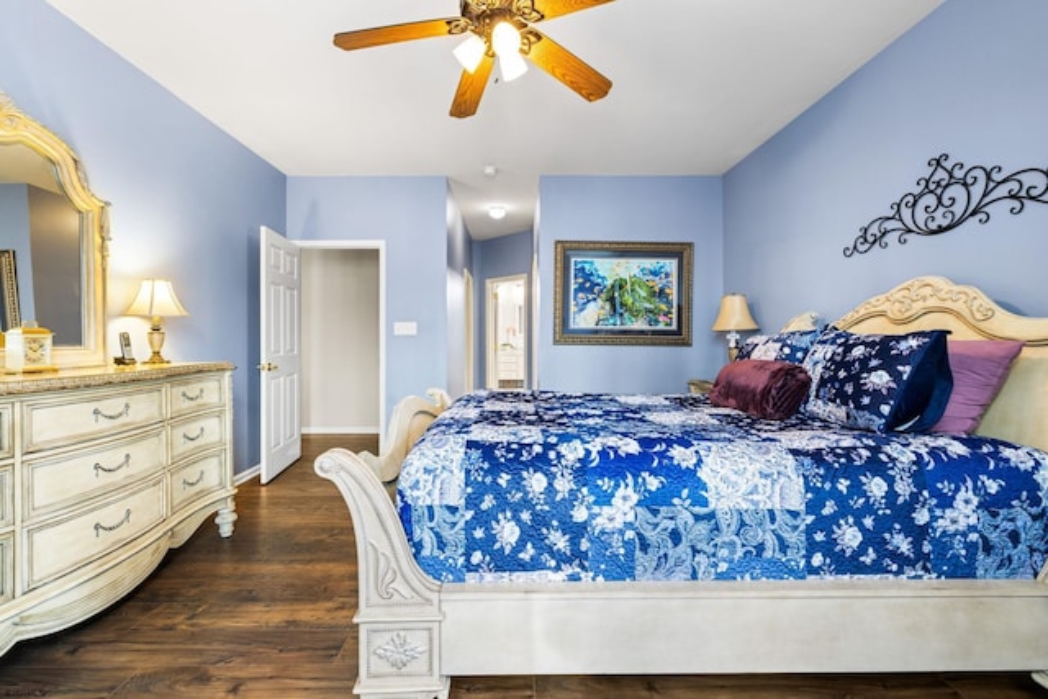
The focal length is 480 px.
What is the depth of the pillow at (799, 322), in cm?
290.6
